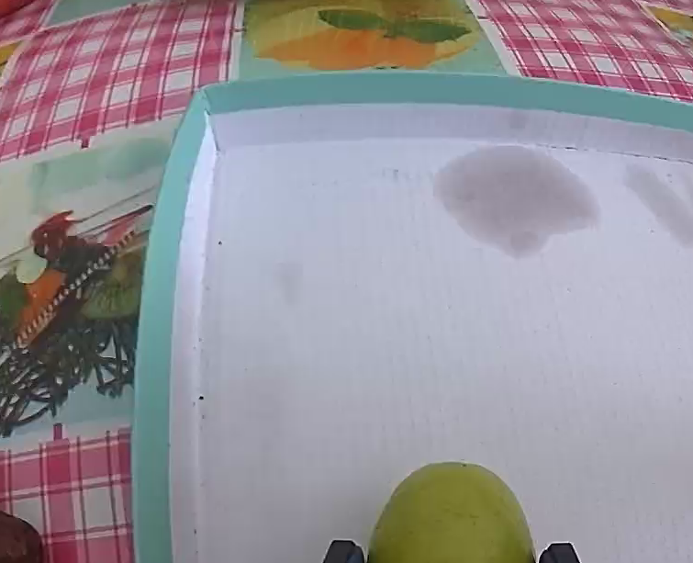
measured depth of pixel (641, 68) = 9 inches
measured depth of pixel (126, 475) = 6 inches
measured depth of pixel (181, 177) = 6 inches
